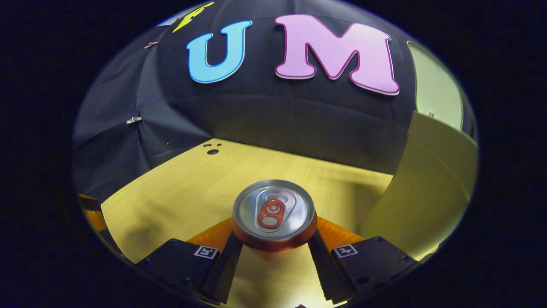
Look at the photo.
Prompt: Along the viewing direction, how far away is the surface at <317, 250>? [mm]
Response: About 70 mm

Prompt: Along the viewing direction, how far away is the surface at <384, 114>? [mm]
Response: About 282 mm

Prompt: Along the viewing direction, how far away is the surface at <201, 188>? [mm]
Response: About 361 mm

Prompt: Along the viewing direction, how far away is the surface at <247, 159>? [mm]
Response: About 525 mm

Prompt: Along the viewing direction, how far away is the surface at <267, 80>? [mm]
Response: About 359 mm

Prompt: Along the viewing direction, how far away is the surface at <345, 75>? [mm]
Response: About 263 mm

